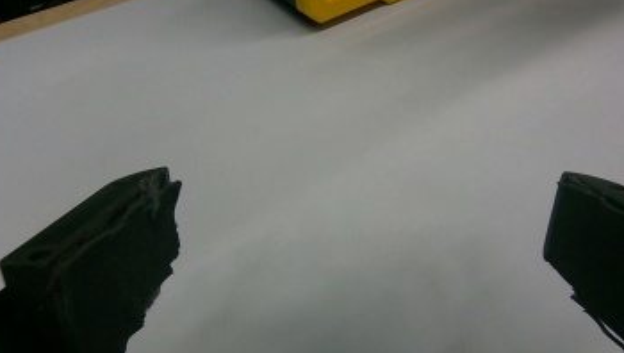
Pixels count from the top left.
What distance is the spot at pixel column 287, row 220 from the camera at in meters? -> Close to 0.195 meters.
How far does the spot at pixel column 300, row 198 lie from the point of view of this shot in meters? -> It's 0.202 meters away.
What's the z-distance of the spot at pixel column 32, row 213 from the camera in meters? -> I'd say 0.216 meters.
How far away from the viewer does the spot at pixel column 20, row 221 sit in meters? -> It's about 0.213 meters away.
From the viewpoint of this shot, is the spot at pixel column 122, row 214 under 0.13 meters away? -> yes
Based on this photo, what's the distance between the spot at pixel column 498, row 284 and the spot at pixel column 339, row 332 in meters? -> Close to 0.071 meters.
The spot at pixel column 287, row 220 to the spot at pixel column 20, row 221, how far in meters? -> Best guess: 0.147 meters.
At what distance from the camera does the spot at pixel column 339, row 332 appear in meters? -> Around 0.159 meters.
